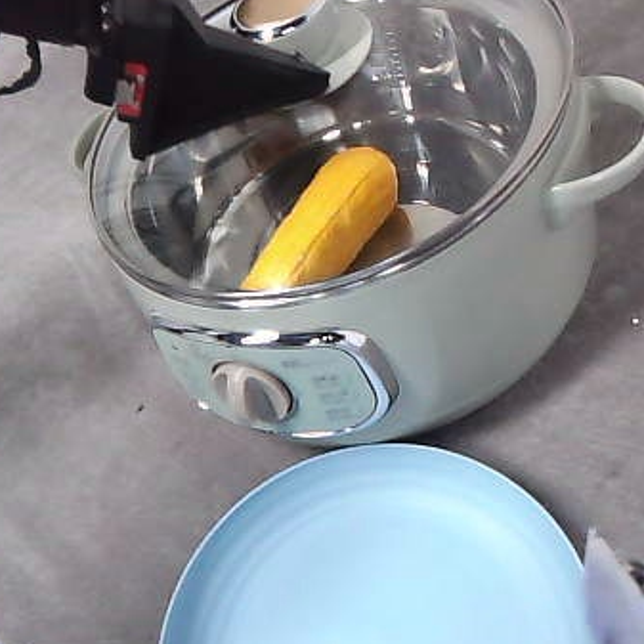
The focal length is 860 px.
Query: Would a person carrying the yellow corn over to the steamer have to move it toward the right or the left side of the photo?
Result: right
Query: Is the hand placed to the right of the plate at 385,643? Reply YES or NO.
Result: NO
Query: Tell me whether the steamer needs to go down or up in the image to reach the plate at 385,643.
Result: down
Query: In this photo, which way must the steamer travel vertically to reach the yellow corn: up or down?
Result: up
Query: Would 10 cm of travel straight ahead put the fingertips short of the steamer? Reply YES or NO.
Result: YES
